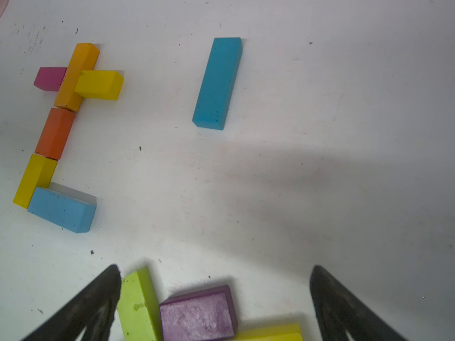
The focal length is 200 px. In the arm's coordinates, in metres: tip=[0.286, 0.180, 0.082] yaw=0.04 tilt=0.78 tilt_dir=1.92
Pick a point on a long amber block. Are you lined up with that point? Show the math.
Long amber block: at (77, 76)
Spot straight below the gripper: (237, 253)
Offset right in the image ≈ -0.204 m
Offset up in the image ≈ 0.193 m
Image right, in the arm's axes = (cos(yaw), sin(yaw)) = (cos(0.04), sin(0.04)) = (0.999, 0.040)
Image up, in the arm's axes = (-sin(yaw), cos(yaw)) = (-0.040, 0.999)
Move = offset right · image right + offset up · image up = -0.204 · (0.999, 0.040) + 0.193 · (-0.040, 0.999) = (-0.212, 0.185) m
Goal = tip + move = (0.286, 0.180) + (-0.212, 0.185) = (0.074, 0.365) m
Distance to move = √((-0.212)² + 0.185²) = 0.281 m
Lined up (within 0.02 m)? 0.281 ≥ 0.02, so no
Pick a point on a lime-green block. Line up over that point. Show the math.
Lime-green block: at (138, 305)
Spot straight below the gripper: (237, 253)
Offset right in the image ≈ -0.084 m
Offset up in the image ≈ -0.041 m
Image right, in the arm's axes = (cos(yaw), sin(yaw)) = (cos(0.04), sin(0.04)) = (0.999, 0.040)
Image up, in the arm's axes = (-sin(yaw), cos(yaw)) = (-0.040, 0.999)
Move = offset right · image right + offset up · image up = -0.084 · (0.999, 0.040) + (-0.041) · (-0.040, 0.999) = (-0.082, -0.044) m
Goal = tip + move = (0.286, 0.180) + (-0.082, -0.044) = (0.204, 0.136) m
Distance to move = √((-0.082)² + (-0.044)²) = 0.093 m
Already lined up (within 0.02 m)? 0.093 ≥ 0.02, so no
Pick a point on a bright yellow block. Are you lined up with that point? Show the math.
Bright yellow block: at (98, 84)
Spot straight below the gripper: (237, 253)
Offset right in the image ≈ -0.165 m
Offset up in the image ≈ 0.175 m
Image right, in the arm's axes = (cos(yaw), sin(yaw)) = (cos(0.04), sin(0.04)) = (0.999, 0.040)
Image up, in the arm's axes = (-sin(yaw), cos(yaw)) = (-0.040, 0.999)
Move = offset right · image right + offset up · image up = -0.165 · (0.999, 0.040) + 0.175 · (-0.040, 0.999) = (-0.172, 0.168) m
Goal = tip + move = (0.286, 0.180) + (-0.172, 0.168) = (0.114, 0.348) m
Distance to move = √((-0.172)² + 0.168²) = 0.240 m
Lined up (within 0.02 m)? 0.240 ≥ 0.02, so no
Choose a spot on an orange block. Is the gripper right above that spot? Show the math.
Orange block: at (55, 133)
Spot straight below the gripper: (237, 253)
Offset right in the image ≈ -0.223 m
Offset up in the image ≈ 0.122 m
Image right, in the arm's axes = (cos(yaw), sin(yaw)) = (cos(0.04), sin(0.04)) = (0.999, 0.040)
Image up, in the arm's axes = (-sin(yaw), cos(yaw)) = (-0.040, 0.999)
Move = offset right · image right + offset up · image up = -0.223 · (0.999, 0.040) + 0.122 · (-0.040, 0.999) = (-0.228, 0.113) m
Goal = tip + move = (0.286, 0.180) + (-0.228, 0.113) = (0.058, 0.293) m
Distance to move = √((-0.228)² + 0.113²) = 0.254 m
Lined up (within 0.02 m)? 0.254 ≥ 0.02, so no
